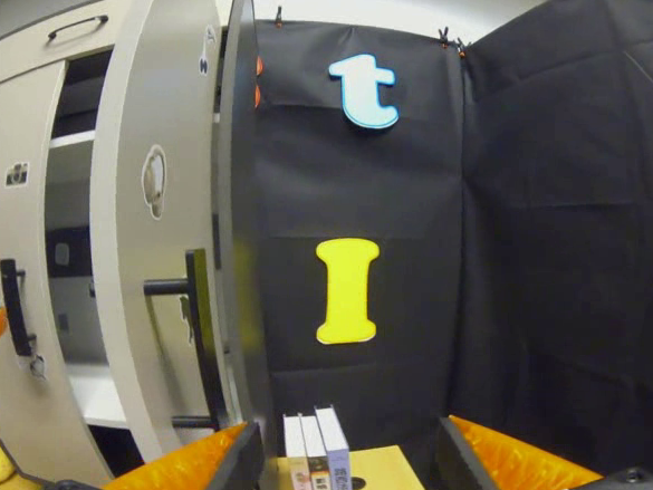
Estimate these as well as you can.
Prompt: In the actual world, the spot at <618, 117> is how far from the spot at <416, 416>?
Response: A straight line from the spot at <618, 117> to the spot at <416, 416> would be 103.4 cm long.

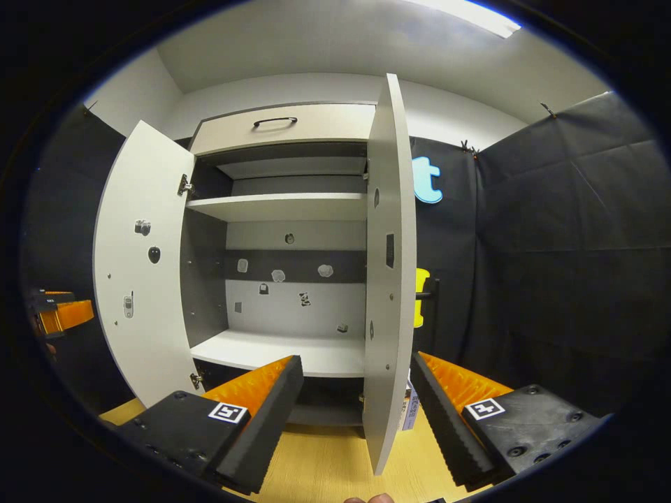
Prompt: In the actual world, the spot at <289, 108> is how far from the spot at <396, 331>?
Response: A straight line from the spot at <289, 108> to the spot at <396, 331> would be 61.0 cm long.

